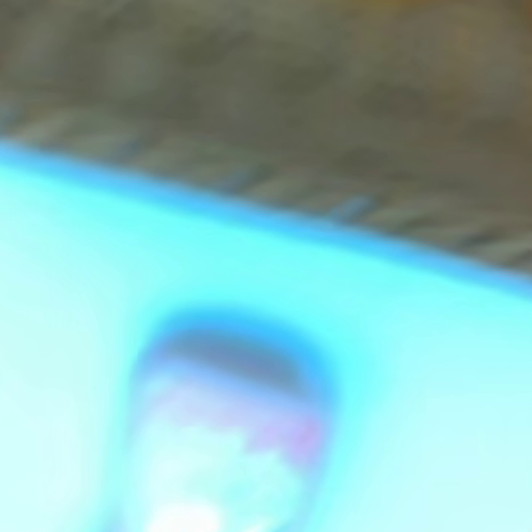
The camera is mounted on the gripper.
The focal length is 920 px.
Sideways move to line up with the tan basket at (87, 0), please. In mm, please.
42 mm to the left

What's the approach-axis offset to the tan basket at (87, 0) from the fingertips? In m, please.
roughly 0.149 m

